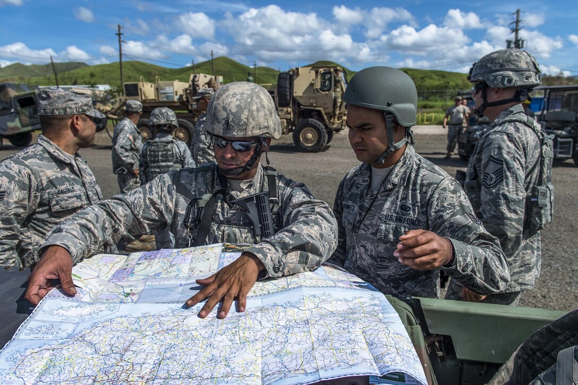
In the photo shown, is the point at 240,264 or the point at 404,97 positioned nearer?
the point at 240,264

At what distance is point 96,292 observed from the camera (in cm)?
143

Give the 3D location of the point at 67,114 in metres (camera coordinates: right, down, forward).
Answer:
(-1.78, -0.62, 3.01)

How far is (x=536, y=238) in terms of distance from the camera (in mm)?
2688

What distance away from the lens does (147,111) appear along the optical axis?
17453mm

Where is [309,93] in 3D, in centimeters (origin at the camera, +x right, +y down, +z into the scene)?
(79, -385, 1455)

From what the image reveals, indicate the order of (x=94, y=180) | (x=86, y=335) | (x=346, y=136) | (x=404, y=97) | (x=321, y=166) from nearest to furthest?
1. (x=86, y=335)
2. (x=404, y=97)
3. (x=94, y=180)
4. (x=321, y=166)
5. (x=346, y=136)

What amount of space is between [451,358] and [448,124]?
12.8m

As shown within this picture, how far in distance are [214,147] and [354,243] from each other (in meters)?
0.95

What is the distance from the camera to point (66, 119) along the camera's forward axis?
3.03m

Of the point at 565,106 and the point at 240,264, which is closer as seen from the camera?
the point at 240,264

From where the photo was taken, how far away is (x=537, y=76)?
9.20 feet

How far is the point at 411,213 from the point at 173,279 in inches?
47.5

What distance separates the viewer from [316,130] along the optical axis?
14.0m

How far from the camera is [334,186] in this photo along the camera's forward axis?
28.2 feet

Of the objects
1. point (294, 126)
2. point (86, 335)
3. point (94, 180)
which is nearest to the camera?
point (86, 335)

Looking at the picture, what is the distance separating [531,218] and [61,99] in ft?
12.0

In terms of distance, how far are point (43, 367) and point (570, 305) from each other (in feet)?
14.6

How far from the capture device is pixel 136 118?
679cm

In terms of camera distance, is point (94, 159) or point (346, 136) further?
point (346, 136)

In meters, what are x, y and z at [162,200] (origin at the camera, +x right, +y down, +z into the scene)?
(-0.69, 0.05, 2.06)

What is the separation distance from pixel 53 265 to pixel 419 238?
1413 millimetres

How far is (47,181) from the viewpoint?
2.83m
